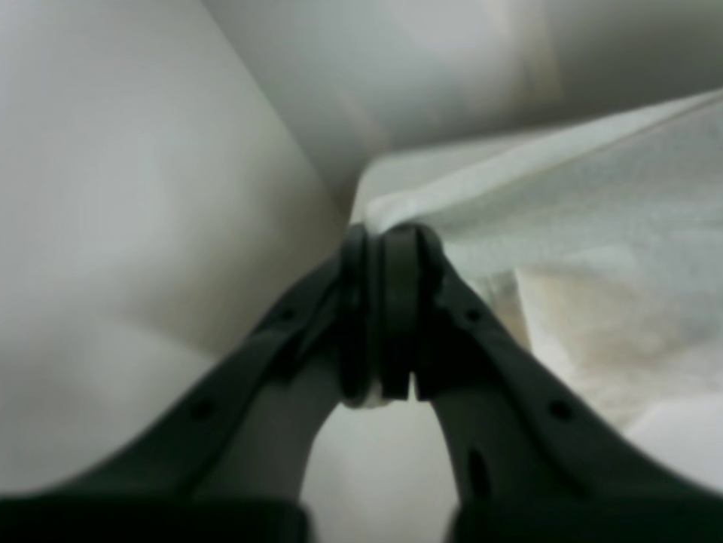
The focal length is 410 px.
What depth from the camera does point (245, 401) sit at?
0.210 feet

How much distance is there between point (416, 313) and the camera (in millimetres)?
96

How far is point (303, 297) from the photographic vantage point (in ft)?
0.298

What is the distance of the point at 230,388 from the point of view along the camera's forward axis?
0.219 ft

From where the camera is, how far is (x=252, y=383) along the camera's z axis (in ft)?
0.221

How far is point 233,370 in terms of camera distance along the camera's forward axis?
0.070 metres

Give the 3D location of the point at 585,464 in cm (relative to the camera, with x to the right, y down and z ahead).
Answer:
(2.9, 2.5, 5.1)

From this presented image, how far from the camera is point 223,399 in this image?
65 millimetres

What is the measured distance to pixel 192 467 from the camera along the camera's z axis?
0.176 ft

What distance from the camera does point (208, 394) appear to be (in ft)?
0.217
